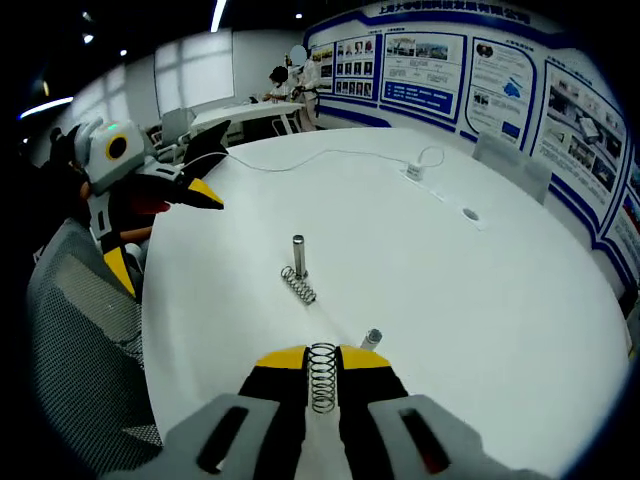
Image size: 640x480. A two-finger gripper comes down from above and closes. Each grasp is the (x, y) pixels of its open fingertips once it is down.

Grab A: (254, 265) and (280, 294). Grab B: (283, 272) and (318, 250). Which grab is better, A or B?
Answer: B

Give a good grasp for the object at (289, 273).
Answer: [[286, 260], [308, 267]]

